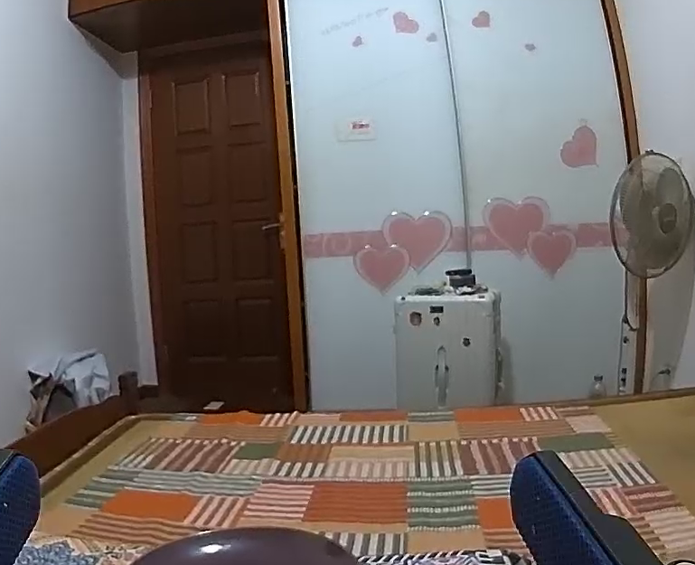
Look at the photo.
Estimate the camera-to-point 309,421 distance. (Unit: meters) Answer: 1.45
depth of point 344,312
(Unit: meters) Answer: 2.35
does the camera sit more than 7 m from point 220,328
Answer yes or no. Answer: no
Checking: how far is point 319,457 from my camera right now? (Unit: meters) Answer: 1.20
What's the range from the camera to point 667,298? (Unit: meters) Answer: 1.92
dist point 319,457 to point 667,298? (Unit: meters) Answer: 1.53
